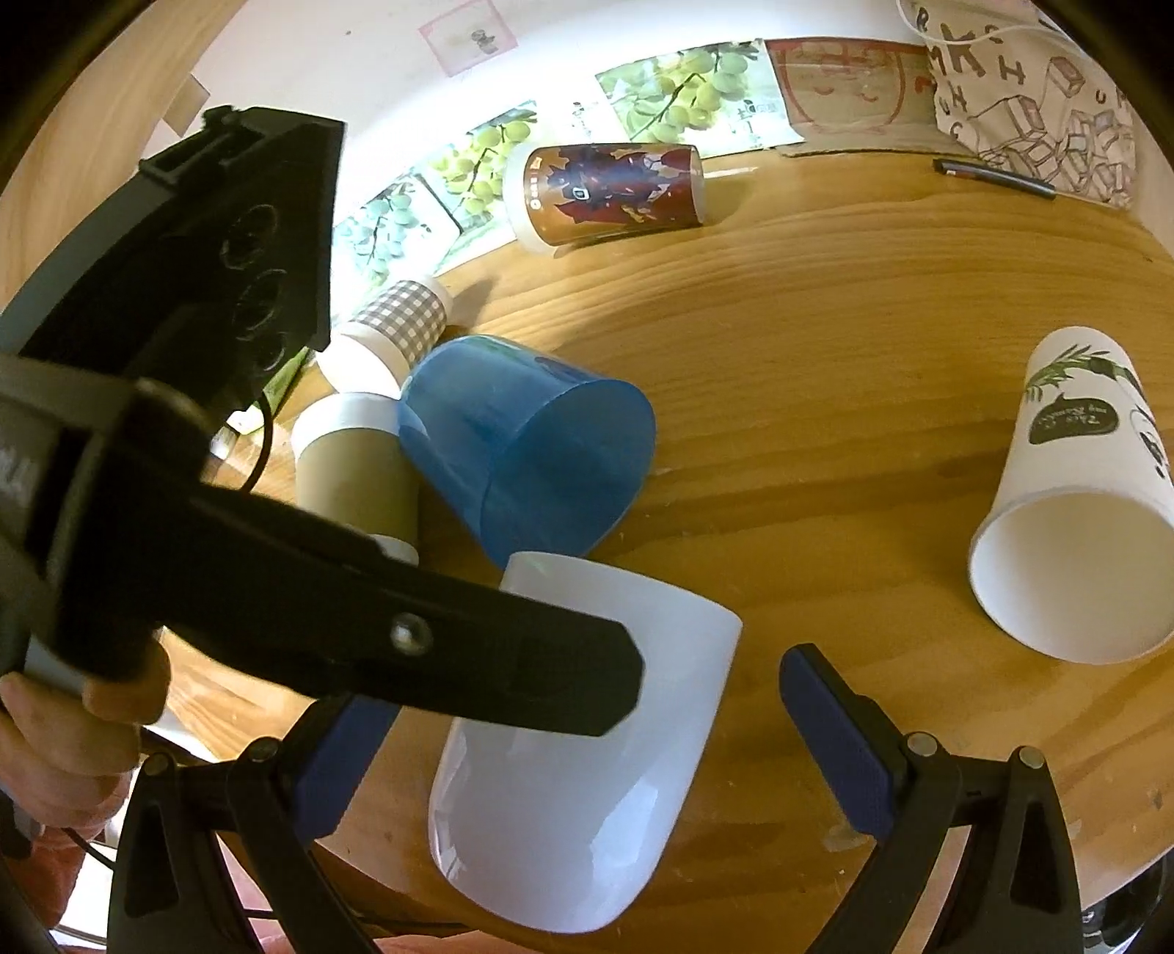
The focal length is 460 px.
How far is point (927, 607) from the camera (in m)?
0.11
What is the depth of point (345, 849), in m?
0.15
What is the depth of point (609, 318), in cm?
22.8
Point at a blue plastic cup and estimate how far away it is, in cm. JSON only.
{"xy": [532, 445], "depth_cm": 12.6}
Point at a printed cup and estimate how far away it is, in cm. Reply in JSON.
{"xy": [373, 352], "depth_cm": 23.4}
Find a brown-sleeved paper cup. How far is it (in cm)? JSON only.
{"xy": [564, 194], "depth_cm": 22.4}
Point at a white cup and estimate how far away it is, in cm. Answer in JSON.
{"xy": [548, 829], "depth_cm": 7.5}
